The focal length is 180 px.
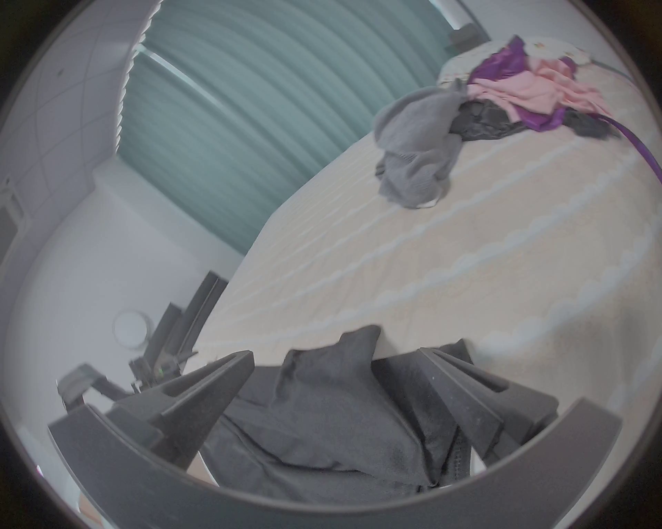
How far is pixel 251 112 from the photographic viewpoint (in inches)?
42.85

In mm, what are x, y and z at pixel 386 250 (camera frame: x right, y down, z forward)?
(73, -18, 226)

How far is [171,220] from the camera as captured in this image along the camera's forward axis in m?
1.851

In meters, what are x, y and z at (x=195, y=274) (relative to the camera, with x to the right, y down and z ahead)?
(-1.824, 0.124, 2.051)

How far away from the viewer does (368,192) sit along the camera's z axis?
0.372 metres

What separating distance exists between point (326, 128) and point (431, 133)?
1.303 metres

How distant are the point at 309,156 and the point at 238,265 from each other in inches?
72.38

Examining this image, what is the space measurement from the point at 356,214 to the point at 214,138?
1809mm

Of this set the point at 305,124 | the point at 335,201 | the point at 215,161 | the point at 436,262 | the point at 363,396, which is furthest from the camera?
the point at 215,161

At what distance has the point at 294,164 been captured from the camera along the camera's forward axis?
4.676 feet

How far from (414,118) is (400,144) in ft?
0.197

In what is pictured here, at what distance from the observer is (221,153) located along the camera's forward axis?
54.68 inches

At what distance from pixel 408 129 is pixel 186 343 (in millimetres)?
2572

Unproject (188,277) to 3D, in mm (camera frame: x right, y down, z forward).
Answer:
(-1876, 167, 1975)

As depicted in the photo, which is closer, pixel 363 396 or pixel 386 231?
pixel 363 396

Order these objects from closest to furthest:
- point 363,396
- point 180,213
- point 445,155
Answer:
point 363,396 < point 445,155 < point 180,213

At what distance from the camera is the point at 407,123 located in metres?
0.206

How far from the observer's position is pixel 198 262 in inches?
81.29

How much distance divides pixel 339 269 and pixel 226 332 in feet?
1.510

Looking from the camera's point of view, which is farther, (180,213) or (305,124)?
(180,213)

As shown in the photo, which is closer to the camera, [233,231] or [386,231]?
[386,231]

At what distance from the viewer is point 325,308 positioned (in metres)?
0.246

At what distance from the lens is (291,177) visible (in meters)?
1.526
